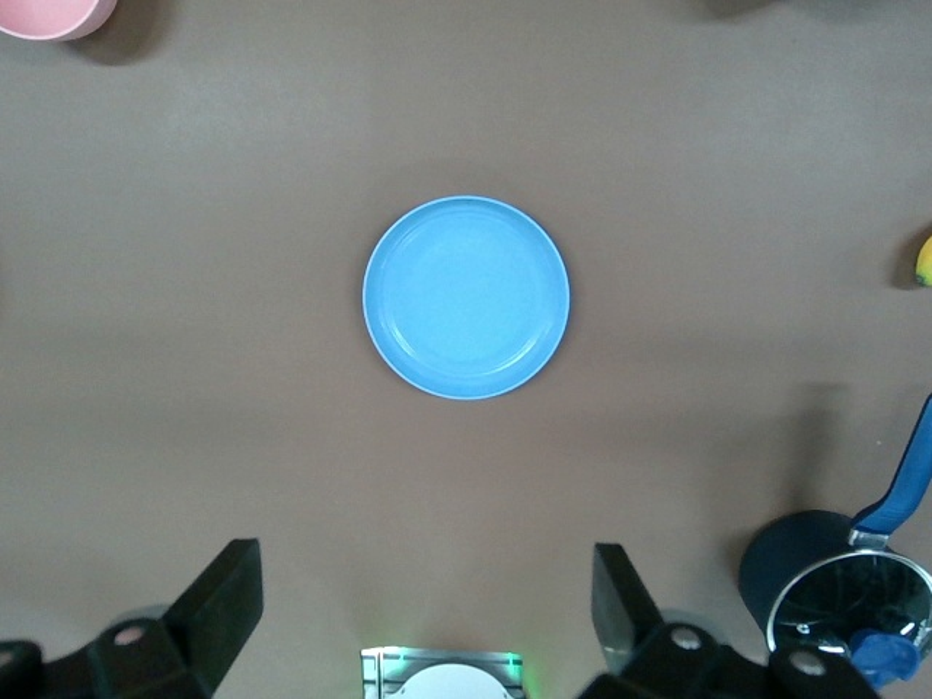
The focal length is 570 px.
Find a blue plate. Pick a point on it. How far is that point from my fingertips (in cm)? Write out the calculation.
Where the fingertips would meet: pixel (432, 556), depth ~ 16.4 cm
Blue plate: pixel (468, 284), depth ~ 56.1 cm
Ahead = object depth - fingertip depth = 56.1 - 16.4 = 39.7 cm
Right of the fingertips ~ 0.9 cm
Down from the fingertips ~ -12.6 cm
Distance = sqrt(ahead**2 + right**2 + down**2) = sqrt(39.7**2 + 0.9**2 + (-12.6)**2) = 41.7 cm
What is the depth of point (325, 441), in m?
0.614
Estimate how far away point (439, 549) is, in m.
0.646
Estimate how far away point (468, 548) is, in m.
0.644
